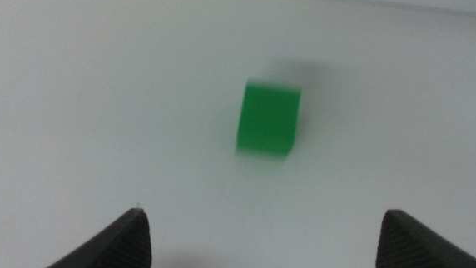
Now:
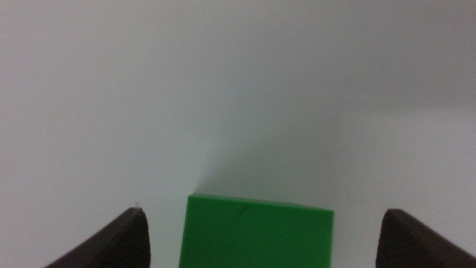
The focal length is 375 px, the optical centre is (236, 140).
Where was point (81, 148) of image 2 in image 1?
[194, 72]
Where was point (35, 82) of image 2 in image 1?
[176, 45]
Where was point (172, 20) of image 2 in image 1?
[235, 22]
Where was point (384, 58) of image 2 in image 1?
[331, 41]
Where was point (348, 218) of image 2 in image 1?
[310, 109]
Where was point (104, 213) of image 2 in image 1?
[203, 99]
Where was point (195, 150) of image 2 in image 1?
[243, 76]
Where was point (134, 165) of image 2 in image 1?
[216, 80]
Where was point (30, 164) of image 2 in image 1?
[173, 77]
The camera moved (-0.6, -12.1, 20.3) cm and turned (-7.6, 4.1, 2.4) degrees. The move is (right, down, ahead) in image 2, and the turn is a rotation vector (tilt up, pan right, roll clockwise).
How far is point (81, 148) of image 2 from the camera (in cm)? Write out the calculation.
Same point in image 1: (194, 72)
Lens distortion: small
Corrected for the turn = (194, 72) rotated by (7.6, -4.1, -2.4) degrees = (161, 20)
Parallax in y = 20 − 148 = -128 px
Pixels from centre = 20 − 140 = -120 px
Depth = (focal length × move down − pixels from centre × move ahead) ÷ parallax = (375 × (-12.1) − (-120) × 20.3) ÷ (-128) = (-4537.5 − (-2436)) ÷ (-128) = -2101.5 ÷ (-128) = 16.4 cm
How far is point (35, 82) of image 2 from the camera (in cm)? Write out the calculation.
Same point in image 1: (176, 45)
Lens distortion: small
Corrected for the turn = (176, 45) rotated by (7.6, -4.1, -2.4) degrees = (140, -9)
Parallax in x = 140 − 35 = 105 px
Pixels from centre = 140 − 236 = -96 px
Depth = (focal length × move right − pixels from centre × move ahead) ÷ parallax = (375 × (-0.6) − (-96) × 20.3) ÷ 105 = (-225 − (-1948.8)) ÷ 105 = 1723.8 ÷ 105 = 16.4 cm
